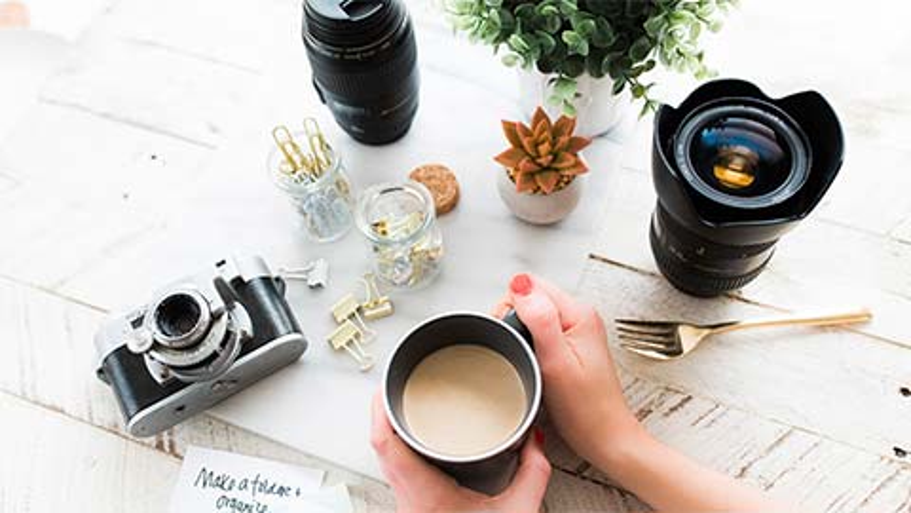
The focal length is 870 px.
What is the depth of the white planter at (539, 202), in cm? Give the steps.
Edges: (497, 185), (582, 193)
Physical size ≈ 8.3 cm
Apparent size = √((582 − 497)² + (193 − 185)²) = 85 px
Depth = focal length × physical size ÷ apparent size = 870 × 8.3 ÷ 85 = 85.0 cm
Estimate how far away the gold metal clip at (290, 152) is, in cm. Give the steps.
Edges: (275, 125), (304, 173)
Physical size ≈ 5.5 cm
Apparent size = √((304 − 275)² + (173 − 125)²) = 56 px
Depth = focal length × physical size ÷ apparent size = 870 × 5.5 ÷ 56 = 85.4 cm
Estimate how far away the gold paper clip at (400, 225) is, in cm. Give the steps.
Edges: (370, 228), (423, 220)
Physical size ≈ 5.1 cm
Apparent size = √((423 − 370)² + (228 − 220)²) = 54 px
Depth = focal length × physical size ÷ apparent size = 870 × 5.1 ÷ 54 = 82.2 cm
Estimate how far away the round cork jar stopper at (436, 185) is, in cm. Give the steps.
Edges: (421, 165), (454, 209)
Physical size ≈ 5.6 cm
Apparent size = √((454 − 421)² + (209 − 165)²) = 55 px
Depth = focal length × physical size ÷ apparent size = 870 × 5.6 ÷ 55 = 88.6 cm
